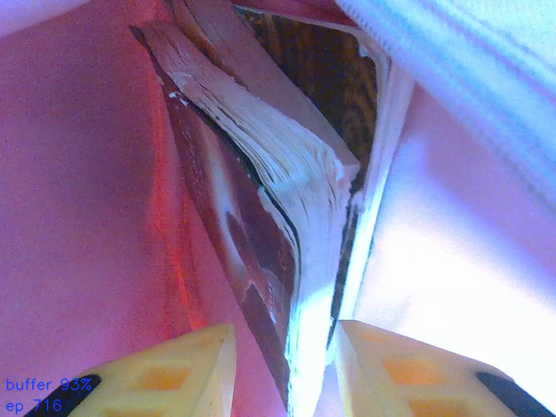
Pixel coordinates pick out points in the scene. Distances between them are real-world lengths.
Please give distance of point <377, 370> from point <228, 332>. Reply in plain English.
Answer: About 37 mm apart.
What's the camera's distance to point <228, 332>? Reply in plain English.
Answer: That's 84 mm.
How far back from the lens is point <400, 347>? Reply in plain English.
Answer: 73 mm from the camera.
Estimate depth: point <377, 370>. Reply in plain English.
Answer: About 64 mm from the camera.
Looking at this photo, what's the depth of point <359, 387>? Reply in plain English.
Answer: About 67 mm.
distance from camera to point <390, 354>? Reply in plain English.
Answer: 71 mm, roughly.
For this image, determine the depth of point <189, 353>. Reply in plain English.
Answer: That's 73 mm.
